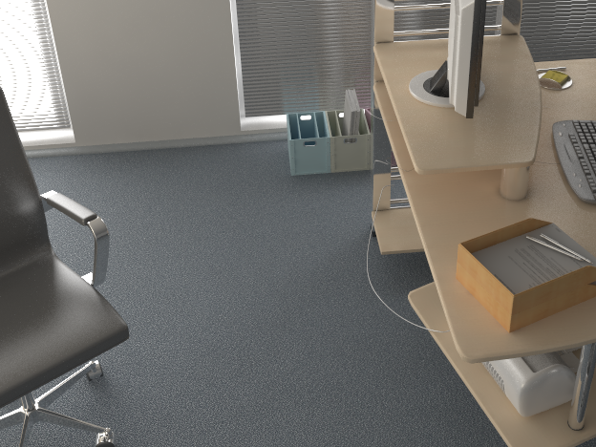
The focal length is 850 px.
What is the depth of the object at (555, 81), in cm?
311.6
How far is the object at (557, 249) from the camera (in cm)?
217.4
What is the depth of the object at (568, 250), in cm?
217.1
